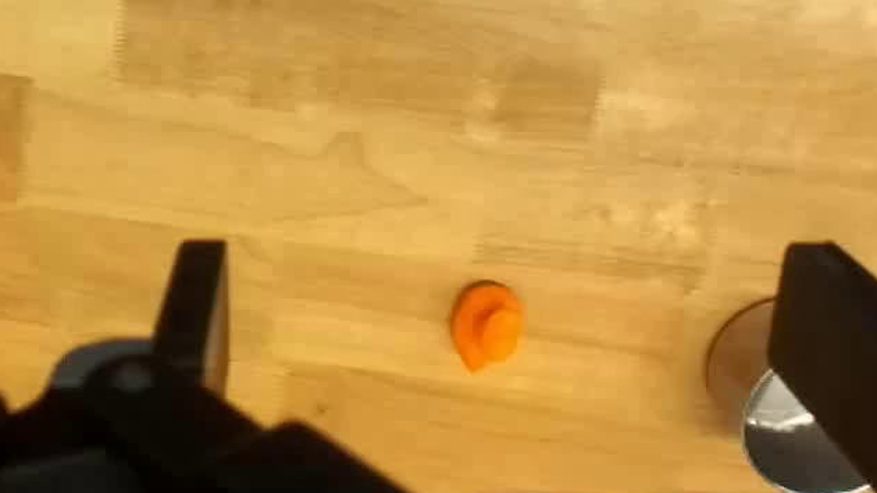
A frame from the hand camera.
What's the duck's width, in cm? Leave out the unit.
4.4
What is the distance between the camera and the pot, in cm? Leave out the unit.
60.4
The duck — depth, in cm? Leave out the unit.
58.8
